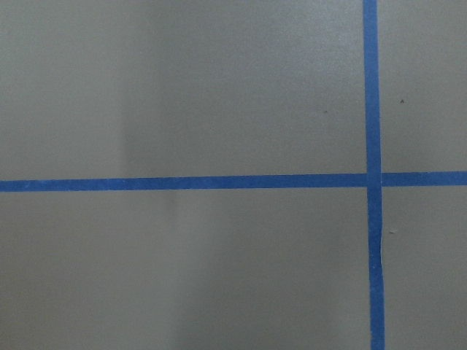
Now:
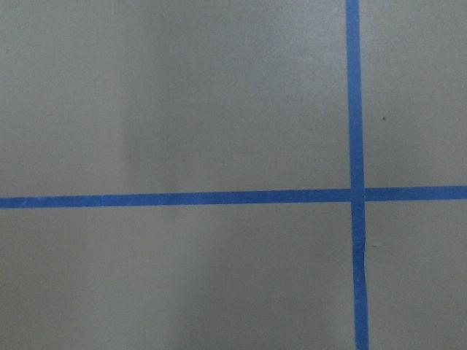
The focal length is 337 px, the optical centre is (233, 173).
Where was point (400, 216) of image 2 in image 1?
[418, 202]
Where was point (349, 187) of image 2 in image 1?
[365, 171]
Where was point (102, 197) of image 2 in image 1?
[107, 181]
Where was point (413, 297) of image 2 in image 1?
[431, 285]
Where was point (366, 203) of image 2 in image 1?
[383, 188]
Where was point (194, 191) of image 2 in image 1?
[203, 175]
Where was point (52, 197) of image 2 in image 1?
[55, 180]
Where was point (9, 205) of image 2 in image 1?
[10, 189]
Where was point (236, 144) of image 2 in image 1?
[247, 127]
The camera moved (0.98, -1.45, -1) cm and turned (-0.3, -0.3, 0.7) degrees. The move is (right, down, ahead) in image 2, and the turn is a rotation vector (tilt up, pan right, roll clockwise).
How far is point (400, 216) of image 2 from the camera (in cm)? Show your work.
In image 1: (418, 202)
Lens distortion: small
Without the rotation = (418, 202) rotated by (0.3, 0.3, -0.7) degrees = (421, 198)
Shift in x = 421 - 400 = 21 px
Pixels from centre = 421 - 233 = 188 px
Depth = (focal length * move right - pixels from centre * move ahead) / shift = (337 * 0.98 - 188 * (-1)) / 21 = (330.26 - (-188)) / 21 = 518.26 / 21 = 24.7 cm
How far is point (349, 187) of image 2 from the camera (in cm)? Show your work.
In image 1: (365, 171)
Lens distortion: small
Without the rotation = (365, 171) rotated by (0.3, 0.3, -0.7) degrees = (367, 168)
Shift in y = 168 - 187 = -19 px
Pixels from centre = 168 - 173 = -5 px
Depth = (focal length * move down - pixels from centre * move ahead) / shift = (337 * (-1.45) - (-5) * (-1)) / (-19) = (-488.65 - 5) / (-19) = -493.65 / (-19) = 26.0 cm
